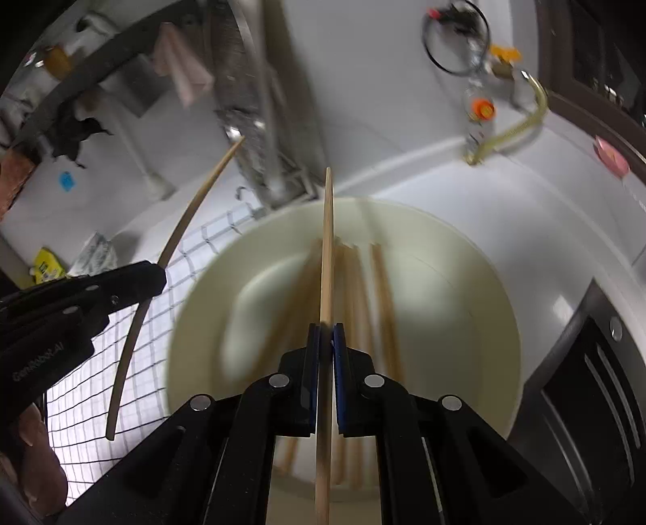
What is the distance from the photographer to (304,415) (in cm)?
6.8

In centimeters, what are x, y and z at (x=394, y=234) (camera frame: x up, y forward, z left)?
(4.2, 24.7, -7.2)

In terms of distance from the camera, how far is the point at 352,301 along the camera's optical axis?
9.17 inches

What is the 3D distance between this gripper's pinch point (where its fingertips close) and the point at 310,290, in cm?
12.4

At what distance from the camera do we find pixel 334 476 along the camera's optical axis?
0.142 metres

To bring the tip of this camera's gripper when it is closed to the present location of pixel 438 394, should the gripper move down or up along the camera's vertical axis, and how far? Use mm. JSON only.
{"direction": "down", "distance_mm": 61}

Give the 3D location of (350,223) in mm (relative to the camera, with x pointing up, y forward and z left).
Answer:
(55, 257, -28)

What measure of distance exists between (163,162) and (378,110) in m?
0.420

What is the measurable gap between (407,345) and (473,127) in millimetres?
353

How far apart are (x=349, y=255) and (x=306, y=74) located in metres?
0.209

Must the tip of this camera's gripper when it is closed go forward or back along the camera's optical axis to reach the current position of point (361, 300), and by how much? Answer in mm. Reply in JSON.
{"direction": "forward", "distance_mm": 102}

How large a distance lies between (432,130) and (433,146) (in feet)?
0.101

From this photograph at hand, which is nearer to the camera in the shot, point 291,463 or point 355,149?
point 291,463

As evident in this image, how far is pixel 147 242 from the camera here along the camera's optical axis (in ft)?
1.427

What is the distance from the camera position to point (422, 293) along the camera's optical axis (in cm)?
22.6

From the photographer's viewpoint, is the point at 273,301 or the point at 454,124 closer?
the point at 273,301

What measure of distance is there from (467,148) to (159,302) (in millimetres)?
570

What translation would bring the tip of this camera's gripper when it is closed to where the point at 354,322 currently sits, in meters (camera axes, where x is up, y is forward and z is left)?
(-0.006, 0.092, -0.026)

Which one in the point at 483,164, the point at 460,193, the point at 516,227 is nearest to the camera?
the point at 516,227

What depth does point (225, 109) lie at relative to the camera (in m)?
0.319

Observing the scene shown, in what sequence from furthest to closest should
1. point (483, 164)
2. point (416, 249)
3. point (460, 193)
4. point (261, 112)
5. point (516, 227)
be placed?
point (483, 164), point (460, 193), point (516, 227), point (416, 249), point (261, 112)

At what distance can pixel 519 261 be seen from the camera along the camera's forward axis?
243mm

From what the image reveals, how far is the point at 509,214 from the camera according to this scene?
0.950 ft

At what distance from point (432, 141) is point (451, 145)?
0.149 feet

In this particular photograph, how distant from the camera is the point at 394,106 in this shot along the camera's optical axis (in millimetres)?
273

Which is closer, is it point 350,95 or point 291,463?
point 291,463

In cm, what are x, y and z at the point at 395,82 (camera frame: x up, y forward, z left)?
(25.5, 24.6, -9.5)
